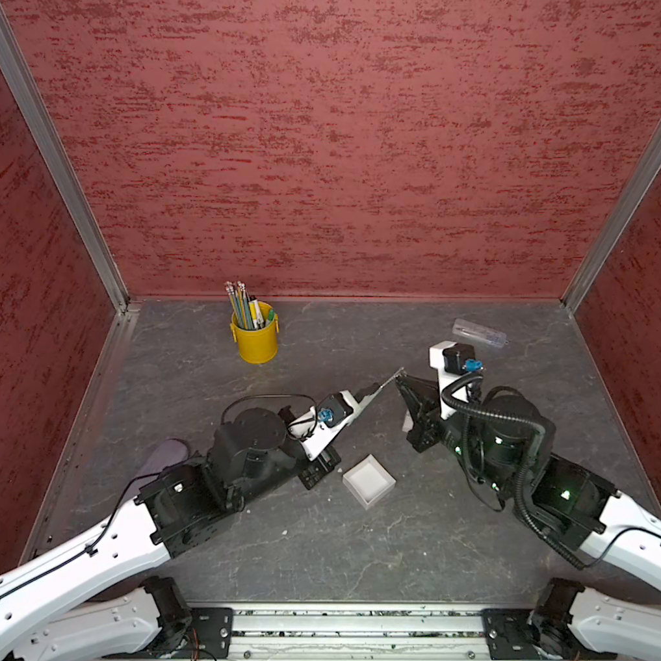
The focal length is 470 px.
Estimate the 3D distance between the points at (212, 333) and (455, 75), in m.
0.75
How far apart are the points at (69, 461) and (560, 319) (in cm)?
120.8
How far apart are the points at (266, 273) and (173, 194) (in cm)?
28.9
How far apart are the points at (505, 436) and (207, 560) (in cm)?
59.7
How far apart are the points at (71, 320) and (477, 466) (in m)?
0.91
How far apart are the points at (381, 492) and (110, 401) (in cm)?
61.9
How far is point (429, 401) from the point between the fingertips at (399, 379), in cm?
8.5
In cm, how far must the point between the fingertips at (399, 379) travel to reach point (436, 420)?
10.5
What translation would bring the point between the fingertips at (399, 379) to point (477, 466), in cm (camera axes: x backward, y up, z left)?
12.3, -9.4, -7.3
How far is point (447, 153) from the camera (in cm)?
94.2
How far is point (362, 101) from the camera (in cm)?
86.2
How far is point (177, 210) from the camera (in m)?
1.06
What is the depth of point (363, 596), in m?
0.80
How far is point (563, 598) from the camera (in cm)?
66.6
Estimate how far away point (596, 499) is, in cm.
50.0
